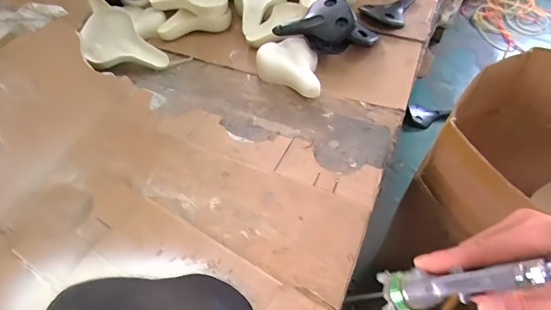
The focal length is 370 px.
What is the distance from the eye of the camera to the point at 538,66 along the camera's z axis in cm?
110.8

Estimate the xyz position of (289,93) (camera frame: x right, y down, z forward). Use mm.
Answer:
(43, -186, 1123)

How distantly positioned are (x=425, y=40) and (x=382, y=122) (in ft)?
1.522

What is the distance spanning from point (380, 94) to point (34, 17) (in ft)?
3.147

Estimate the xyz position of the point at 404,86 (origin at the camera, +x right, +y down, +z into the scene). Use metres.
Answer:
(0.403, -0.213, 1.161)

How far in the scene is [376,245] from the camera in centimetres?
183.7

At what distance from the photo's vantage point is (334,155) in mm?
925

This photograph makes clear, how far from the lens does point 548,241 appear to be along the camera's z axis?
25.6cm

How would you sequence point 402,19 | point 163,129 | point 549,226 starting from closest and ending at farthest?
point 549,226 < point 163,129 < point 402,19

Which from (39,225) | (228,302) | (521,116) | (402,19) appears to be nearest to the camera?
(228,302)

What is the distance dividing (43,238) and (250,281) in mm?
440

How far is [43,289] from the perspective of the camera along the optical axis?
2.306ft

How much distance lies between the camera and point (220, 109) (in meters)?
1.050

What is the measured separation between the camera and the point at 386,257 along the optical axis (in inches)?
53.92

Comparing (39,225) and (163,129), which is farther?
(163,129)

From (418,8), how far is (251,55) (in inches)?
27.49

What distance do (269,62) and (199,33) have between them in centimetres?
34.2

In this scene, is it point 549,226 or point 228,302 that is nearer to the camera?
point 549,226

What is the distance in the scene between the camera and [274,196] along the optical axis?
82.2 cm

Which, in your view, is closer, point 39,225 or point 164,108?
point 39,225

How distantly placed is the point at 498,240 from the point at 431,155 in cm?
77.8

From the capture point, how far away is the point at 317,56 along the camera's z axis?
3.946 feet

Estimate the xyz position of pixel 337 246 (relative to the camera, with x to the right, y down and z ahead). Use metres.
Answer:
(0.126, 0.188, 0.763)
